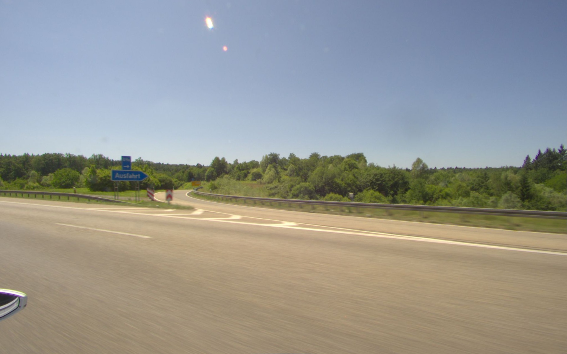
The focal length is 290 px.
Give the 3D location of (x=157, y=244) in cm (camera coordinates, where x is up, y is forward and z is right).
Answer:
(-150, 722, -314)

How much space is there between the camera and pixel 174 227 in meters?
10.1

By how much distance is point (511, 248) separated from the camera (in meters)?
7.29

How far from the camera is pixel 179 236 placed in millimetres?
8324

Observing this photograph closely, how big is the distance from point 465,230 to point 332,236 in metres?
6.06

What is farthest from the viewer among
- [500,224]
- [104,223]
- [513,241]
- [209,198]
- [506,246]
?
[209,198]

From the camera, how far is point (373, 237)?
8.47 meters

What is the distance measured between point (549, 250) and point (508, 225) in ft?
23.9

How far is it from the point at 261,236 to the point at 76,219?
347 inches

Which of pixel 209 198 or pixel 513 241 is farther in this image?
pixel 209 198

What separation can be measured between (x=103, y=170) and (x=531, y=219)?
6636 centimetres

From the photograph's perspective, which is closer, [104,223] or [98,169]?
[104,223]

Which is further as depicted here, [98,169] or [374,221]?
[98,169]

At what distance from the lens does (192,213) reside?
50.4 feet

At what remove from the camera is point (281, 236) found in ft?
27.7

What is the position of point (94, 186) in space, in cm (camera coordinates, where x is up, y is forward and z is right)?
(-69, 5068, -3320)

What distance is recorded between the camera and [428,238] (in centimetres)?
854

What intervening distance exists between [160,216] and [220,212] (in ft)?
11.7

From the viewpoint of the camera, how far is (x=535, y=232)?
11.8 meters

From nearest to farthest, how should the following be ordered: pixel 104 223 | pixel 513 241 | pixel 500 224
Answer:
pixel 513 241
pixel 104 223
pixel 500 224

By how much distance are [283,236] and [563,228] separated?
1242 centimetres

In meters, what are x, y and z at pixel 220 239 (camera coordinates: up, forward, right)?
(-1.51, 7.90, -1.72)

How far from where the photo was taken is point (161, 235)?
8534mm
